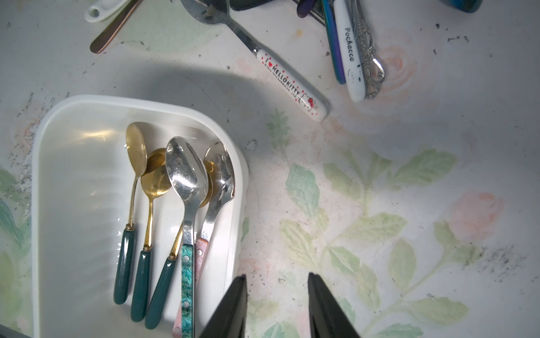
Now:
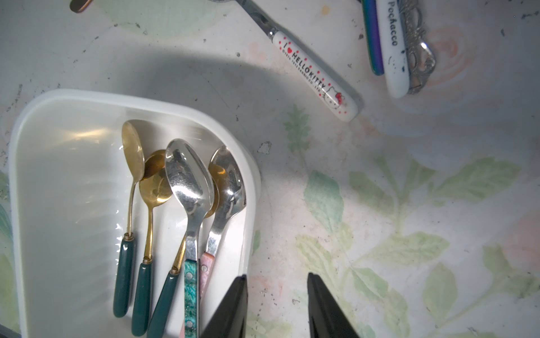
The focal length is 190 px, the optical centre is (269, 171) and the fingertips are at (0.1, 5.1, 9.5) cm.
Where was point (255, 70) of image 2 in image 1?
[242, 80]
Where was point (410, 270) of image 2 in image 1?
[377, 246]
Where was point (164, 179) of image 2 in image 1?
[164, 175]
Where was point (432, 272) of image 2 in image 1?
[395, 247]
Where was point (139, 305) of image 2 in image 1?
[138, 291]
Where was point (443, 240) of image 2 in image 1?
[401, 219]
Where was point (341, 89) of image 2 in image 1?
[312, 96]
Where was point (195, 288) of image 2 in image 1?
[192, 270]
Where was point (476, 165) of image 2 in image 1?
[423, 155]
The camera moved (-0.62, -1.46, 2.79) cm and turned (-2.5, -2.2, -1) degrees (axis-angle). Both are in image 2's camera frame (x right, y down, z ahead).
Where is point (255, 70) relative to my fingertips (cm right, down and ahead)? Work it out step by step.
Match in image 1: (242, 80)
Lens distortion: small
Without the rotation = (242, 80) rotated by (2.5, 2.2, 1) degrees = (251, 70)
Parallax in x = 251 - 255 = -4 px, too small to triangulate
Estimated depth ≈ 15.7 cm
Right of the camera ≈ -1.2 cm
Down from the camera ≈ -7.8 cm
Offset = (right, down, depth) - fingertips = (-1.2, -7.8, 15.7) - (0.1, 5.1, 9.5) = (-1.3, -12.9, 6.2) cm
Would the fingertips close on that exact spot? no
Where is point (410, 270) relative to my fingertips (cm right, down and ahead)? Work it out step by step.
Match in image 1: (377, 246)
Lens distortion: small
Without the rotation = (377, 246) rotated by (2.5, 2.2, 1) degrees = (384, 240)
Parallax in y = 240 - 270 = -30 px
Pixels from centre = 240 - 171 = 69 px
Depth = (focal length * move down - pixels from centre * move ahead) / parallax = (190 * (-1.46) - 69 * 2.79) / (-30) = (-277.4 - 192.51) / (-30) = -469.91 / (-30) = 15.7 cm
Right of the camera ≈ 11.7 cm
Down from the camera ≈ 7.6 cm
Offset = (right, down, depth) - fingertips = (11.7, 7.6, 15.7) - (0.1, 5.1, 9.5) = (11.6, 2.5, 6.2) cm
Would the fingertips close on that exact spot? no
